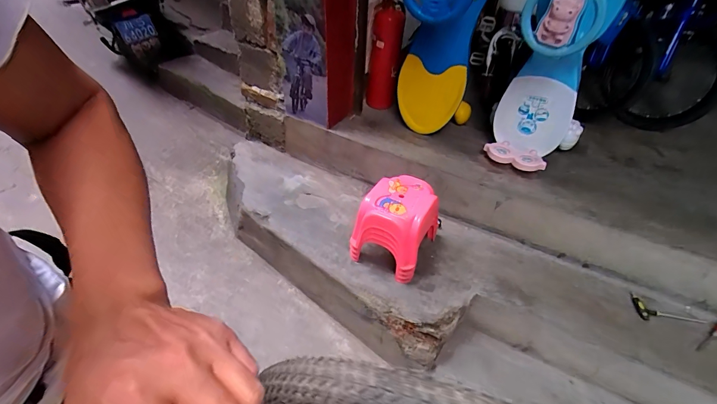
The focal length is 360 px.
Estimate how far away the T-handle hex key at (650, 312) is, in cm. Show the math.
Edge pixels: (629, 293), (708, 323)
Actual size ≈ 27.4 cm
Apparent size = √((708 − 629)² + (323 − 293)²) = 85 px
Distance from the camera = focal length × actual size / apparent size = 360 × 27.4 / 85 = 116.0 cm
